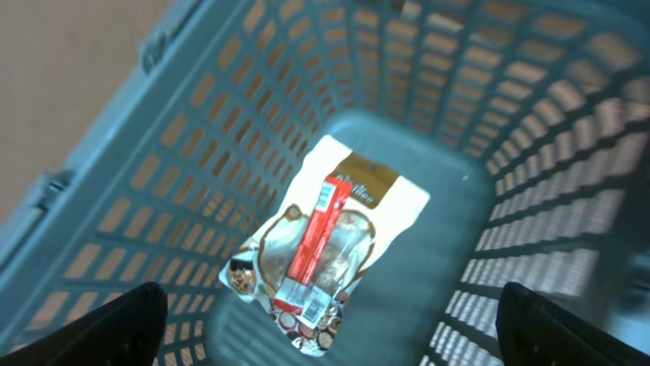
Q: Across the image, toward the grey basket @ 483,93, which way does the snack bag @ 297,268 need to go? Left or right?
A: right
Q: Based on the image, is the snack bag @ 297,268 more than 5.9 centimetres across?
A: Yep
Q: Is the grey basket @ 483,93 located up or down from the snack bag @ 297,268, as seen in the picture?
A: up
